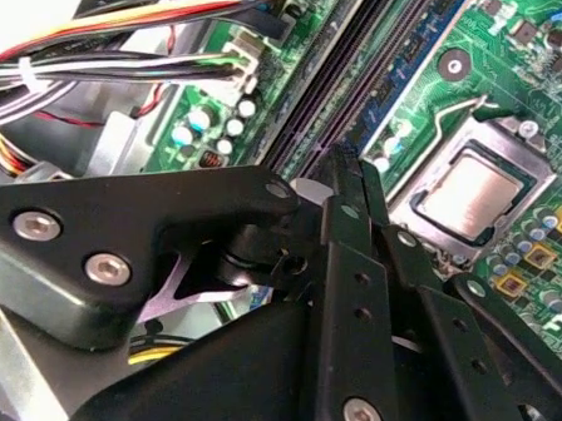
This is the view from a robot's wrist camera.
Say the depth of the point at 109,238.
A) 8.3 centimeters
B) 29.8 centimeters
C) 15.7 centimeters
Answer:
A
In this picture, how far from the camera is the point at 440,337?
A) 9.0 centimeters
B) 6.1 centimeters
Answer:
A
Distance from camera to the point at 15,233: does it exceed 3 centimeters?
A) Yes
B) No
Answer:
A
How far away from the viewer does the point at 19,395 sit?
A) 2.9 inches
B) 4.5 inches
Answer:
A
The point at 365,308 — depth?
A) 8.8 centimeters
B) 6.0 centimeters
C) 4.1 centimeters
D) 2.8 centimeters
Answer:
A
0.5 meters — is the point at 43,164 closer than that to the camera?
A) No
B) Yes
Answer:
B
